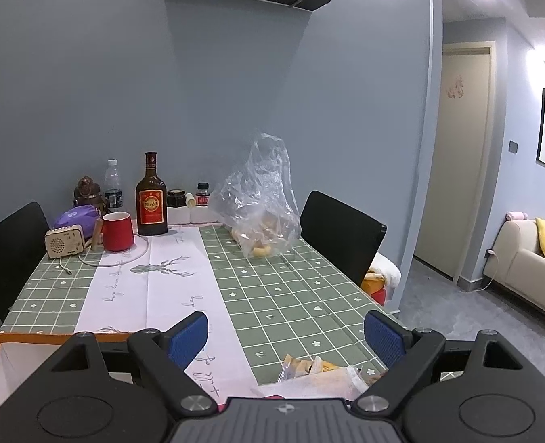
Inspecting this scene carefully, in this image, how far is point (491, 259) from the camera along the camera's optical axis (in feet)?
7.937

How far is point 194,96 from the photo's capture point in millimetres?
985

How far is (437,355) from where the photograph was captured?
0.250 ft

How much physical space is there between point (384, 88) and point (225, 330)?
1280mm

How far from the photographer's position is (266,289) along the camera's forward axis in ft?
2.081

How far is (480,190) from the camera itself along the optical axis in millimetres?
2291

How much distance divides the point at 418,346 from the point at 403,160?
152.7cm

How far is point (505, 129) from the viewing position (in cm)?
200.4

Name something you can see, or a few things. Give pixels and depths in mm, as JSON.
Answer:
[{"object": "bottle", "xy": [151, 200], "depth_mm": 859}, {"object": "small radio", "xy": [64, 242], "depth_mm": 678}, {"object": "red mug", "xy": [118, 231], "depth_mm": 734}, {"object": "door", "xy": [458, 164], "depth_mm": 2489}, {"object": "cream sofa", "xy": [543, 273], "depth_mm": 1795}, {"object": "table", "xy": [300, 297], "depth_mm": 611}]

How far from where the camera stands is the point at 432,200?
2.792 meters

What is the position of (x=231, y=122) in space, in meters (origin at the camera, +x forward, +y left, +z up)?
(1.065, 0.149, 0.361)

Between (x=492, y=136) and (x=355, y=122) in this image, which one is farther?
(x=492, y=136)

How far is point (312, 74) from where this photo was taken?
112.0 centimetres

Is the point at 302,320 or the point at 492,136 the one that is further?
the point at 492,136

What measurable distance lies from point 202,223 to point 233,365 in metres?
0.676

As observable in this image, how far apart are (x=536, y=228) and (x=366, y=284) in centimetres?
258.8

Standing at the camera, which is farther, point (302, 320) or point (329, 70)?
point (329, 70)

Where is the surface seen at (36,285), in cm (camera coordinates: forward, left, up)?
(53.2, 54.9, -13.1)
